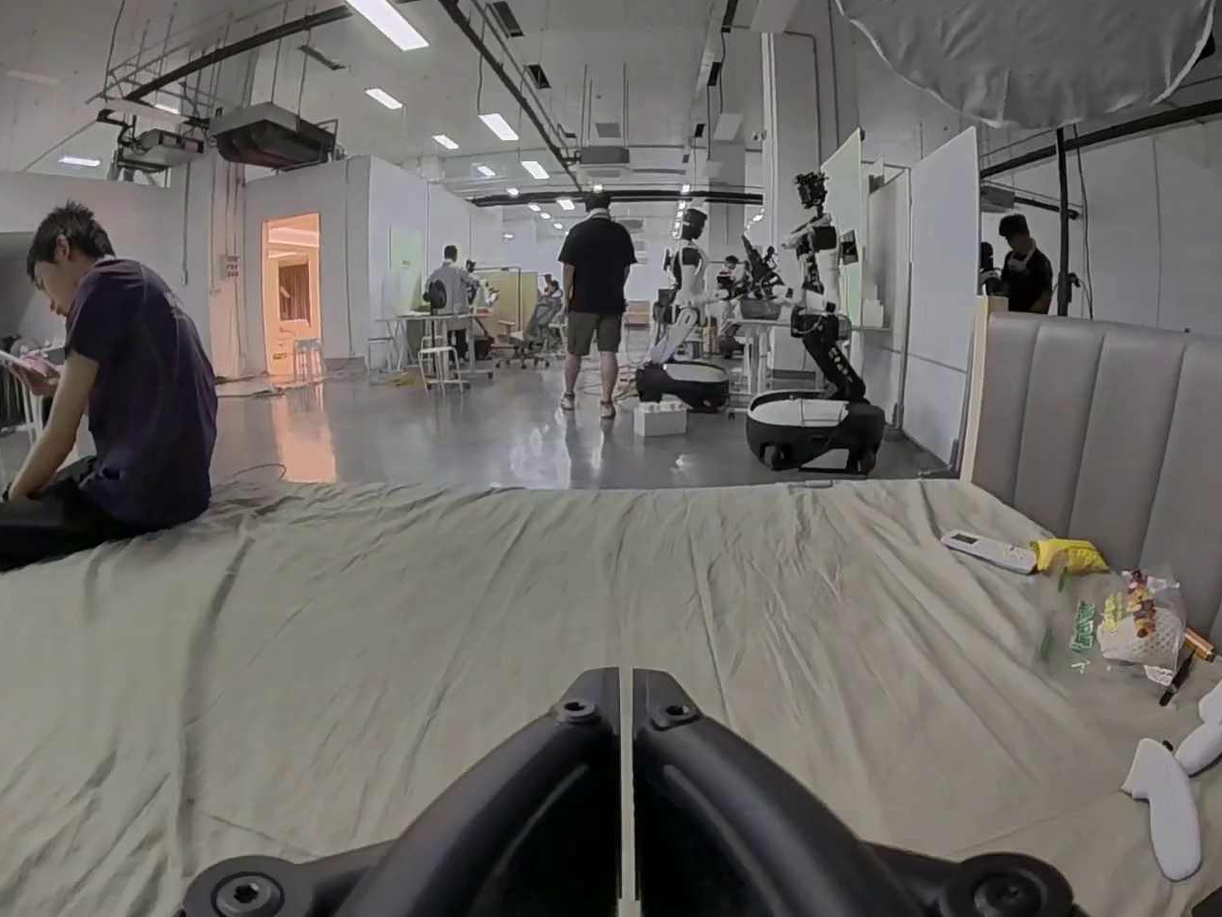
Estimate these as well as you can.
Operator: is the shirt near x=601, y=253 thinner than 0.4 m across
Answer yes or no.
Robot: No.
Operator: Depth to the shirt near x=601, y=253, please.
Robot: 3.86 m.
